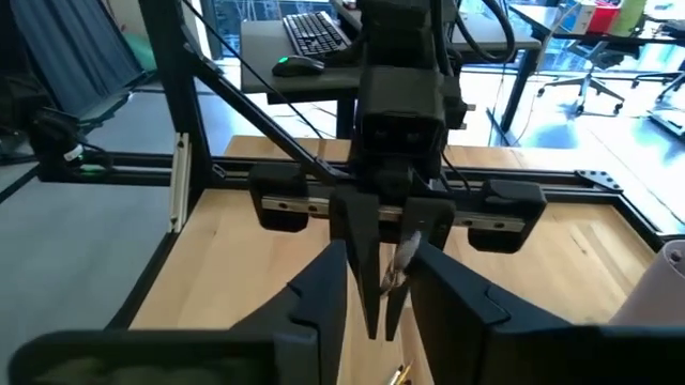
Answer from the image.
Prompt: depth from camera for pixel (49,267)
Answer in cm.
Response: 145.3 cm

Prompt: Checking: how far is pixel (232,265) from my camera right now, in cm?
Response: 47.3 cm

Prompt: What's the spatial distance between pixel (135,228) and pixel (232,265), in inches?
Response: 58.0 in

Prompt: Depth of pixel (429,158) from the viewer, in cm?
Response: 22.0 cm

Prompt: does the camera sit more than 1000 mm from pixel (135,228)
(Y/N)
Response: Y

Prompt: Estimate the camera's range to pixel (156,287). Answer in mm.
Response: 441 mm

